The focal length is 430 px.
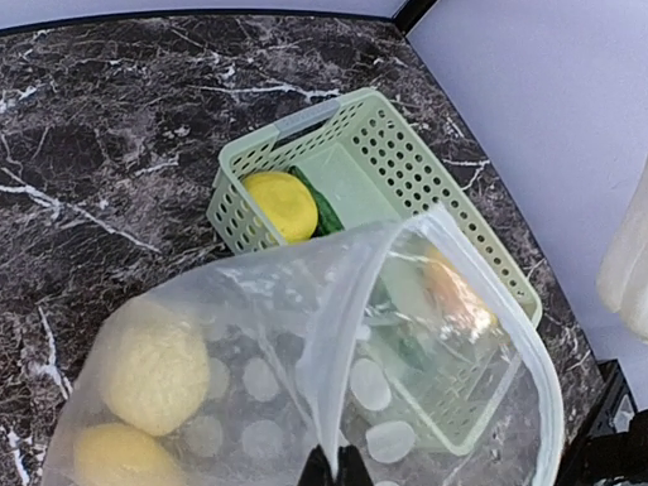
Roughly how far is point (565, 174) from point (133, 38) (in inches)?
25.40

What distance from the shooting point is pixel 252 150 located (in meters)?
0.32

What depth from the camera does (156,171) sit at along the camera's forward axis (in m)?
0.36

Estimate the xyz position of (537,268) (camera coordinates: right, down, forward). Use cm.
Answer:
(31.5, 3.8, 58.7)

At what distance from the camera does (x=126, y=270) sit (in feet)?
1.02

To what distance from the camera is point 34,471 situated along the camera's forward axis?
21.9 cm

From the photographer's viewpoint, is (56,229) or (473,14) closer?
(56,229)

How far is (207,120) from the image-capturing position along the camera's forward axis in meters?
0.41

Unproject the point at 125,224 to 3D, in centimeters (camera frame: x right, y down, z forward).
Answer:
(-16.0, -1.5, 32.6)

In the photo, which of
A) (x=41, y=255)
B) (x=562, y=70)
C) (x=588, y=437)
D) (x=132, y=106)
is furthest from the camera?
(x=562, y=70)

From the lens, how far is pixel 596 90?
53.7cm

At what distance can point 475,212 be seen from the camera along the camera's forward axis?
0.42 metres

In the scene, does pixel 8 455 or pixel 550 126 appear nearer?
pixel 8 455

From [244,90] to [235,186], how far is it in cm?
20.2

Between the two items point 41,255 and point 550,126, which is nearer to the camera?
point 41,255

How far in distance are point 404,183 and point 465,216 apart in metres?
0.07

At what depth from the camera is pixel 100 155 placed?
336mm

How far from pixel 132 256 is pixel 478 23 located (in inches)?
25.98

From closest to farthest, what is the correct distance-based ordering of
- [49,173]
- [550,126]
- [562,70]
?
[49,173] → [562,70] → [550,126]

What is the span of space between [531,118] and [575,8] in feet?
0.65

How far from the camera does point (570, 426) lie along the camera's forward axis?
49.0 centimetres

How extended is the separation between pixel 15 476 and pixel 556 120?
784 mm

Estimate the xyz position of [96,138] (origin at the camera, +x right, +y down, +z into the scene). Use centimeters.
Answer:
(-20.1, -9.2, 34.0)
